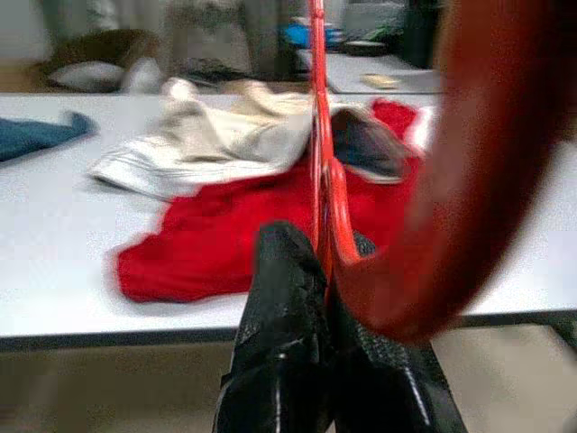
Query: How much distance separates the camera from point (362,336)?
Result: ~6.6 centimeters
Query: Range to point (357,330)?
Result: ~6.6 centimeters
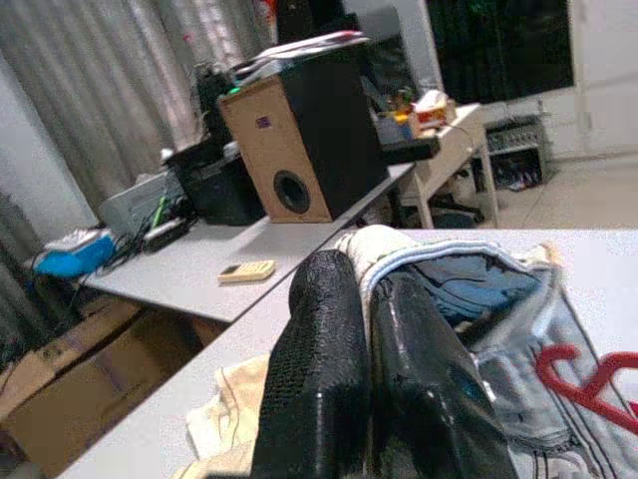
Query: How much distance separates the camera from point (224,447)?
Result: ~38.6 centimeters
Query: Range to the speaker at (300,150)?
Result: ~83.7 centimeters
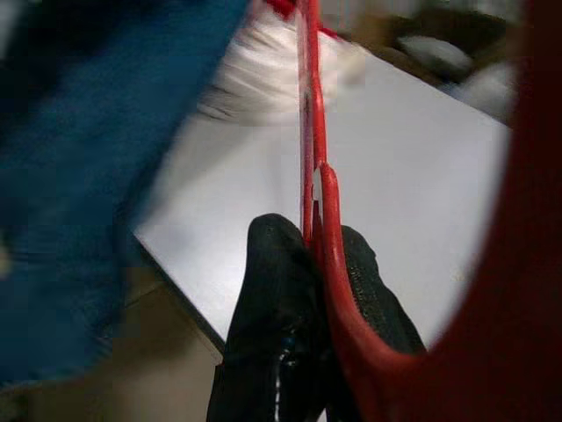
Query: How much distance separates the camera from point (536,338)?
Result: ~4.1 centimeters
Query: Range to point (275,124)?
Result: ~42.1 centimeters
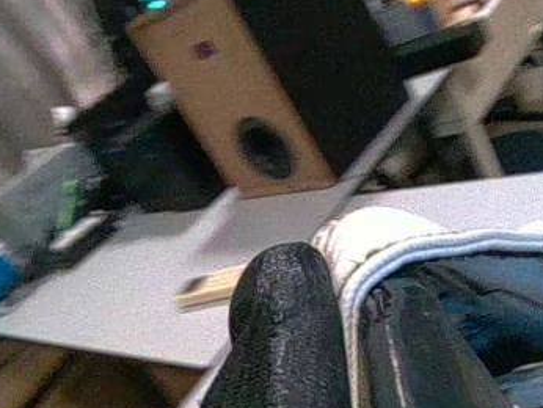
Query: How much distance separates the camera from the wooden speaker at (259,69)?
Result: ~84.2 centimeters
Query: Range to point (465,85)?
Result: ~109.7 centimeters
